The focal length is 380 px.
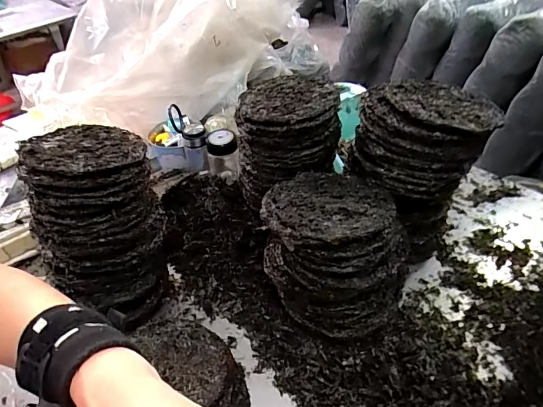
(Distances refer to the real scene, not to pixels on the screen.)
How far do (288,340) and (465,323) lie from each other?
1.053 feet

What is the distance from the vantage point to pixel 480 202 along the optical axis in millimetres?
941

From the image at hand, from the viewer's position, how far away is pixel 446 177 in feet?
2.182

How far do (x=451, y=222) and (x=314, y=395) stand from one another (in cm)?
51.4

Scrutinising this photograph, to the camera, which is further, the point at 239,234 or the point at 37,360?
the point at 239,234

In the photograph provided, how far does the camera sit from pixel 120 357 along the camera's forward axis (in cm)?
24.6

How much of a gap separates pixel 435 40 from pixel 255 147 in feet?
5.060

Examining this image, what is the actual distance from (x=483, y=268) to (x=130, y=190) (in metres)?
0.698

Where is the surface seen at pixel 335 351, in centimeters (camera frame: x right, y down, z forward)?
(10.7, 25.3, 65.9)

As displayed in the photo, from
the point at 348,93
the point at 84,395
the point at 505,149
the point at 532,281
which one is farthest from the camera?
the point at 505,149

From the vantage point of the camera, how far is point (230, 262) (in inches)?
31.33

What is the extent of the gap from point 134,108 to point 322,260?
2.388 ft

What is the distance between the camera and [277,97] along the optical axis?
0.761 meters

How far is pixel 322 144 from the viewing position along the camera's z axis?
2.370 ft

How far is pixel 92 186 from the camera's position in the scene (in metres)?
0.544

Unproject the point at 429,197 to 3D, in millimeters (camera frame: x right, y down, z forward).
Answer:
(273, -10, 687)

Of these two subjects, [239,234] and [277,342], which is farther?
[239,234]

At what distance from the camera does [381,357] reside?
0.640m

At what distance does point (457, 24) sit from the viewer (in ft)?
5.737

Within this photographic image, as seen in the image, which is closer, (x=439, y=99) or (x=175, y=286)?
(x=439, y=99)

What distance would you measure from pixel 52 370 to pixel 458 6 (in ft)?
7.141

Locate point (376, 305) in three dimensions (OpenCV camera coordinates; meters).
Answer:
(0.175, 0.171, 0.652)

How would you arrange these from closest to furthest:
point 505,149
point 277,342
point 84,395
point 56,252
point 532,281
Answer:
1. point 84,395
2. point 56,252
3. point 277,342
4. point 532,281
5. point 505,149
